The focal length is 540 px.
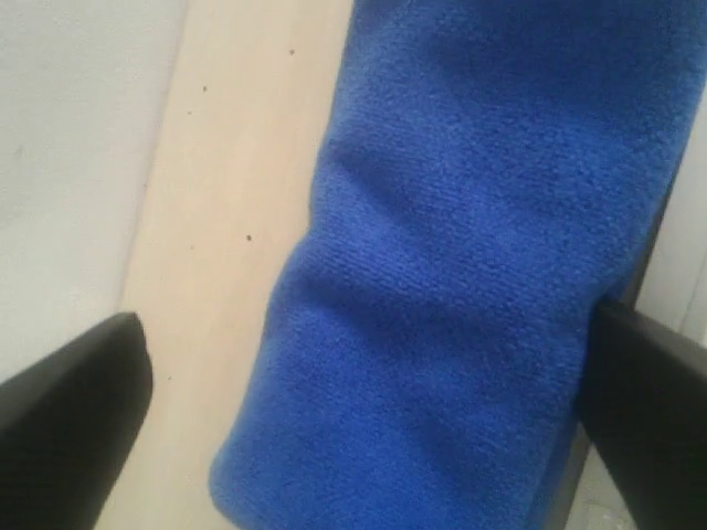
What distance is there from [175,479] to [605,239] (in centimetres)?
17.8

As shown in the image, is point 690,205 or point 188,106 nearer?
point 690,205

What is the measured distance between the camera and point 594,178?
10.8cm

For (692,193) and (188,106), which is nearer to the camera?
(692,193)

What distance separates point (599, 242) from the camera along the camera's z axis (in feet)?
0.35

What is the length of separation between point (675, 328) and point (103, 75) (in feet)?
0.66

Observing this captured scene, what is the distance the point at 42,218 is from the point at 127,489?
0.366 ft

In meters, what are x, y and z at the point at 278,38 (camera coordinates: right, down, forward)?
(-0.027, -0.074, 0.200)

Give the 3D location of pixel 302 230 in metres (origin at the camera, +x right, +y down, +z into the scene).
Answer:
(-0.017, -0.004, 0.189)

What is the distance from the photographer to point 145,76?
0.21 meters

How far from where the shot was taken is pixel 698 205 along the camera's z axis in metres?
0.13

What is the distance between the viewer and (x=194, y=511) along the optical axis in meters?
0.20

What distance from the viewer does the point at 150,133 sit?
220mm

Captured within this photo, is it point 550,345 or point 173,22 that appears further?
point 173,22

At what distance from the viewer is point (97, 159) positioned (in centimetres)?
20.7

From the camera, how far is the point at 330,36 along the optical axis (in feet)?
0.62
